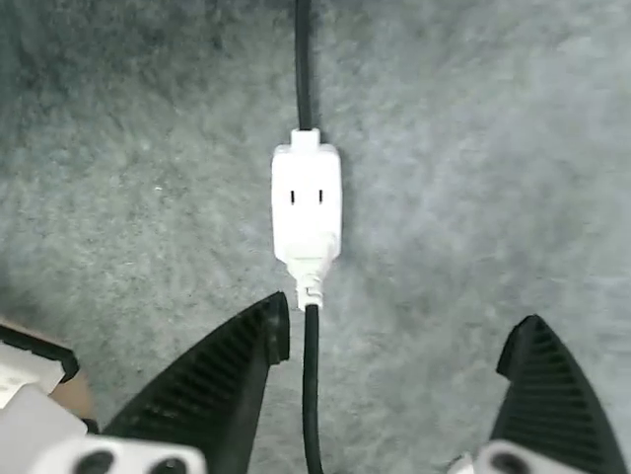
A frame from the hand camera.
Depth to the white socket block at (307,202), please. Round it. 8 inches
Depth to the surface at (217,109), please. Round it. 8 inches
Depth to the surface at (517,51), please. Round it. 8 inches
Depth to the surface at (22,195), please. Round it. 8 inches
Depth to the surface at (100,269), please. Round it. 9 inches
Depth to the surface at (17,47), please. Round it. 7 inches
